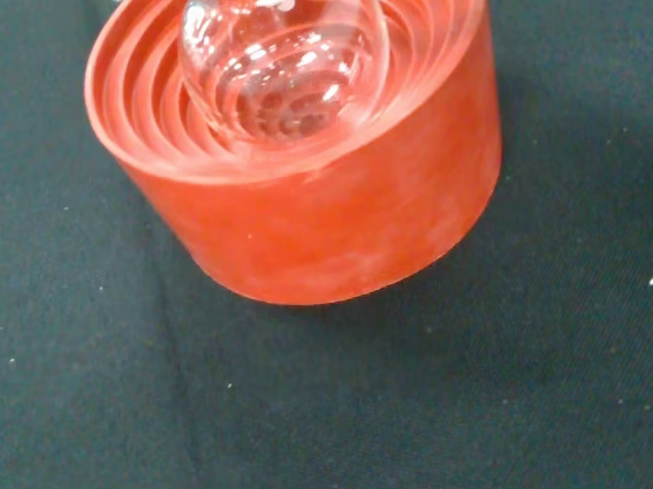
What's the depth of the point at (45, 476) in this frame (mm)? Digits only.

167

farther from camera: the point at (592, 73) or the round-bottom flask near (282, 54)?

point at (592, 73)

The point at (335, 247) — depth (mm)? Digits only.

155

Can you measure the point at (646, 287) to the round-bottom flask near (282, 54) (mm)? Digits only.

95

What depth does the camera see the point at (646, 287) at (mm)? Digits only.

155

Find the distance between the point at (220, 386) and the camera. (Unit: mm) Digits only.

168

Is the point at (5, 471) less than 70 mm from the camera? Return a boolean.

False

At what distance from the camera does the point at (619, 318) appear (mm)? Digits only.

153

